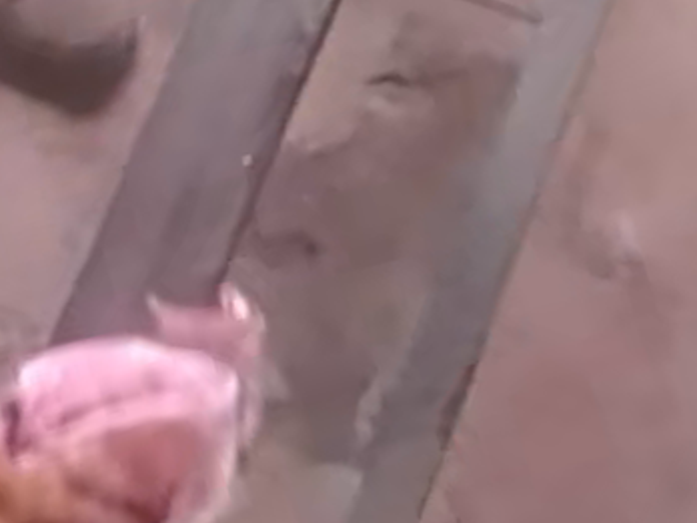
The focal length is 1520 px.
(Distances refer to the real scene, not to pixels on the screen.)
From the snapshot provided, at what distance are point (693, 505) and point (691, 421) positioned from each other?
0.198ft

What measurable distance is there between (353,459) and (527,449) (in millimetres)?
124

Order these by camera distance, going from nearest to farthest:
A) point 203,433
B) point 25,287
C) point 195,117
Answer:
point 203,433 → point 195,117 → point 25,287

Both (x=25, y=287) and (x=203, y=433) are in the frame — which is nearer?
(x=203, y=433)

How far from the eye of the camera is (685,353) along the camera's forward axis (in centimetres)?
112.6

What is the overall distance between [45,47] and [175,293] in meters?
0.59

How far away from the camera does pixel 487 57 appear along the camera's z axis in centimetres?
114.9

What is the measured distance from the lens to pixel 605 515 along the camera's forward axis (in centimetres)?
108.7

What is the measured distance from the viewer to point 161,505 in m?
0.56

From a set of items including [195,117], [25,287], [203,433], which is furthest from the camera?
[25,287]

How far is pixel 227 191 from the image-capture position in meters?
0.61

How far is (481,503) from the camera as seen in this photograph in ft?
3.56

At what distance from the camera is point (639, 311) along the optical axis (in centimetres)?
112.7

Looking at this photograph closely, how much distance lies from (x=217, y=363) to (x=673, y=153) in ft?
2.24

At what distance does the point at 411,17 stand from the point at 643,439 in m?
0.36

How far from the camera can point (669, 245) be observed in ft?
3.77

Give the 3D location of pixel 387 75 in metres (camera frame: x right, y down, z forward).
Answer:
(0.029, -0.141, 1.164)

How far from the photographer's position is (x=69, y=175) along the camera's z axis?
111.0cm

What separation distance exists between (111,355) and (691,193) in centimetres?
69.8

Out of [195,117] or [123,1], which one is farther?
[123,1]

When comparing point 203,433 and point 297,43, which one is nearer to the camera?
point 203,433

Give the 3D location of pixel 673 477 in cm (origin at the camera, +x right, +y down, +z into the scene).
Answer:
(23.1, 15.5, 110.3)

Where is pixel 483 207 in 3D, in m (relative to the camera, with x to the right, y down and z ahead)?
(0.054, -0.022, 0.620)
